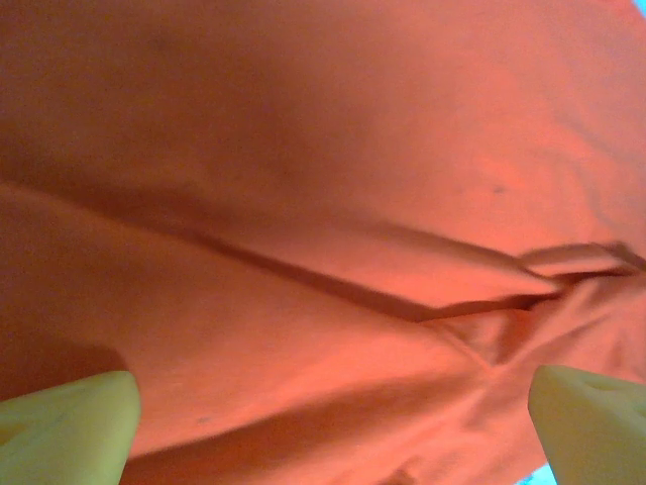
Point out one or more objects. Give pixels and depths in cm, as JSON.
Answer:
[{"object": "orange-red t-shirt", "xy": [323, 202], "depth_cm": 13.6}]

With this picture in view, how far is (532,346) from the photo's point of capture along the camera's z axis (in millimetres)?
210

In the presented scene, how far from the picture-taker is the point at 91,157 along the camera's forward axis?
98mm

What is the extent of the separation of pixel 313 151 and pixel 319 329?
6.2 centimetres

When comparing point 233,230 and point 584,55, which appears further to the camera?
point 584,55

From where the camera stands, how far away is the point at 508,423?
0.197 m

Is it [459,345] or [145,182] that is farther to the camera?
[459,345]

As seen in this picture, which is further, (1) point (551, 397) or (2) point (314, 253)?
(2) point (314, 253)

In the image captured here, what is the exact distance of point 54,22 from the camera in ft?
0.302

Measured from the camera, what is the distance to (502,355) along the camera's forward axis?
0.195 meters

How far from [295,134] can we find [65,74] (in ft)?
0.208

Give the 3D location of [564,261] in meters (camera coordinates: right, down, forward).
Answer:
(0.141, 0.011, 0.231)

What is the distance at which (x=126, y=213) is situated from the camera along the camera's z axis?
0.103 m

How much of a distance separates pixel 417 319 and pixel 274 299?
2.69 inches

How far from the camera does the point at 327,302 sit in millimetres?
140

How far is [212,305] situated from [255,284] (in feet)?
0.049

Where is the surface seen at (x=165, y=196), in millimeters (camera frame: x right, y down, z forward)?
(-44, -13, 108)

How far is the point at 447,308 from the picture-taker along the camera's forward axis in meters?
0.176
